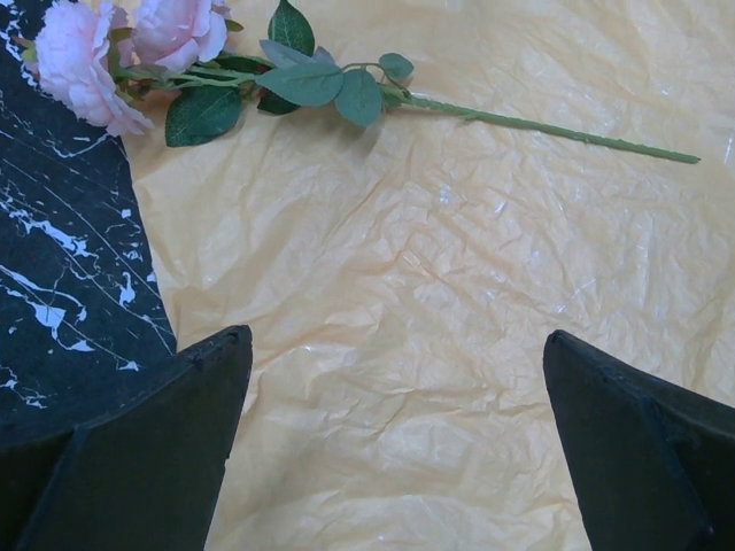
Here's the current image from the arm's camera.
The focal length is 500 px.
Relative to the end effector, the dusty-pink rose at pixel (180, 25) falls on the left.
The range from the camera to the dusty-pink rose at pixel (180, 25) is three hundred seven millimetres.
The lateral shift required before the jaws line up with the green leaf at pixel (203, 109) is one hundred thirty-four millimetres to the left.
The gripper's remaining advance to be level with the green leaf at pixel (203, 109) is two hundred twenty-four millimetres.
